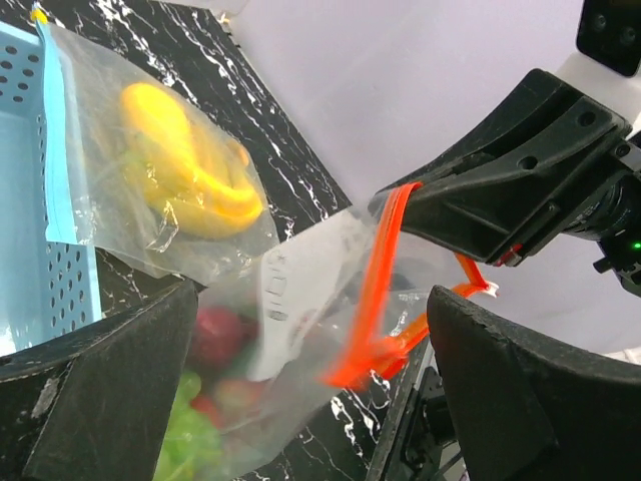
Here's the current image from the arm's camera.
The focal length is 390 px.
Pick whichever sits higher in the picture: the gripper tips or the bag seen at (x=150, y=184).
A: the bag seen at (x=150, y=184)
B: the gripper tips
A

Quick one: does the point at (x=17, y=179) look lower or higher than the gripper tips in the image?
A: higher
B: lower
A

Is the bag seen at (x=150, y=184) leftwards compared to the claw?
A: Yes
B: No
A

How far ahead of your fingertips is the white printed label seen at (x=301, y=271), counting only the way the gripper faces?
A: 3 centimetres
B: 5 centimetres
A

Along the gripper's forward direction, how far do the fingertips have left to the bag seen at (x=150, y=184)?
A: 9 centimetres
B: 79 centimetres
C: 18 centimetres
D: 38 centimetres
C

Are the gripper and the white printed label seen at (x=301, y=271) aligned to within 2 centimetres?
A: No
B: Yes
A

